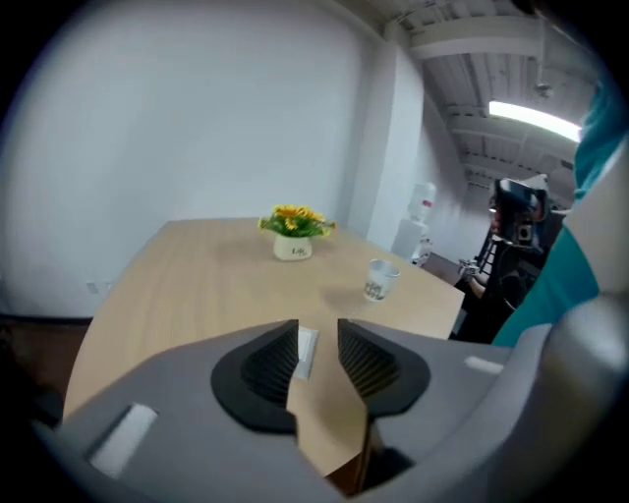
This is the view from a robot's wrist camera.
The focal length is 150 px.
Depth reading at the spot at pixel (319,354)? Answer in cm.
around 20cm
If I'm looking through this camera, how far away is the cup near (380,279)? Answer in cm.
around 31cm
If you stretched a string from the cup near (380,279) straight to the spot at pixel (214,322), how long would it be? Answer in cm.
around 33cm
Judge whether the spot at pixel (396,244) lies more than 70cm away from the camera. Reply YES or NO.
YES
Say the depth of the spot at pixel (312,260). Answer in cm.
around 46cm
Need to know the nearer one: the spot at pixel (383,131) or the spot at pixel (254,270).
the spot at pixel (254,270)
What's the camera-distance offset of the spot at pixel (224,289) beyond the spot at pixel (214,322)? Answer in cm.
around 8cm
